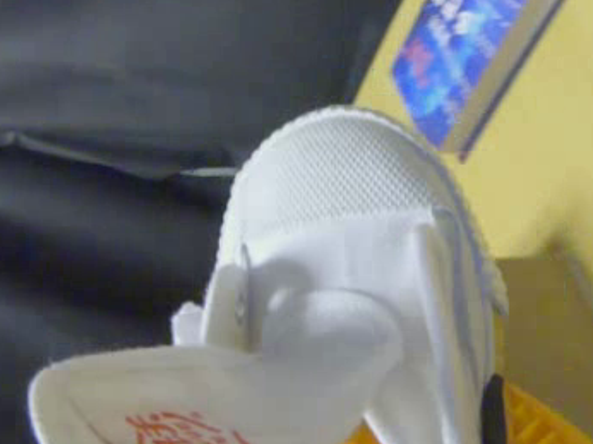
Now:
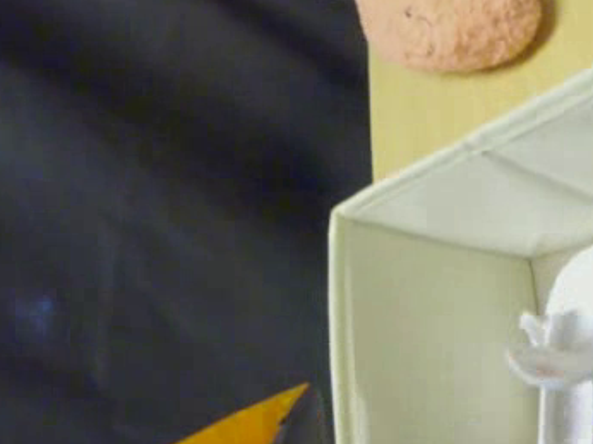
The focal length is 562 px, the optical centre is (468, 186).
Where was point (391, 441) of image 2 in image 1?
out of view
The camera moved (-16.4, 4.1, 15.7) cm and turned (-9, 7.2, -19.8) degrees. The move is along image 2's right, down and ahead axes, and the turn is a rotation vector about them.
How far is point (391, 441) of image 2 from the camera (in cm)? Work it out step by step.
Match in image 1: out of view, so can't triangulate
Estimated depth ≈ 24.8 cm
